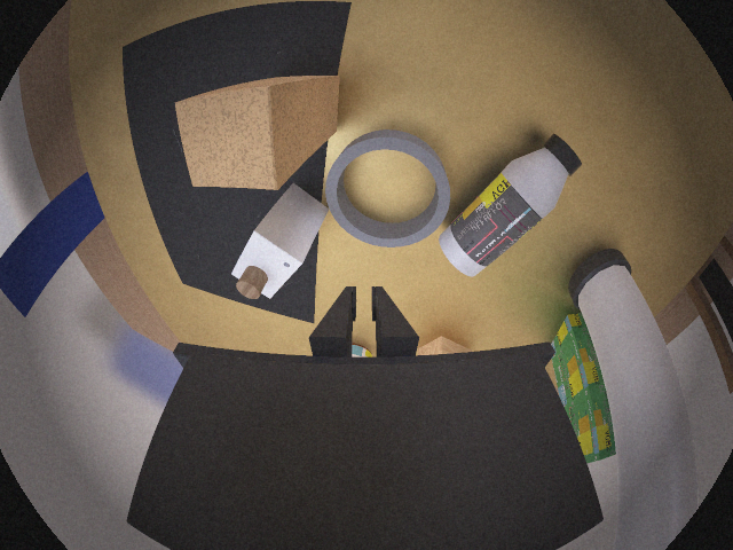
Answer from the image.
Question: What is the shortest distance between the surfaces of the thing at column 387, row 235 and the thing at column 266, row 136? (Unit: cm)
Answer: 1.4

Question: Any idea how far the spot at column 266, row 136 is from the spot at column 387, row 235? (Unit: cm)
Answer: 14.3

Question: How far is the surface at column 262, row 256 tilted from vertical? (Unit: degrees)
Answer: 90

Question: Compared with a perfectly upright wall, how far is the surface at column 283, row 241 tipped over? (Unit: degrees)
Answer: 0

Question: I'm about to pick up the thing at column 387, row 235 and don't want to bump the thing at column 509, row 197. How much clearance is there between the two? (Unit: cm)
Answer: 0.9

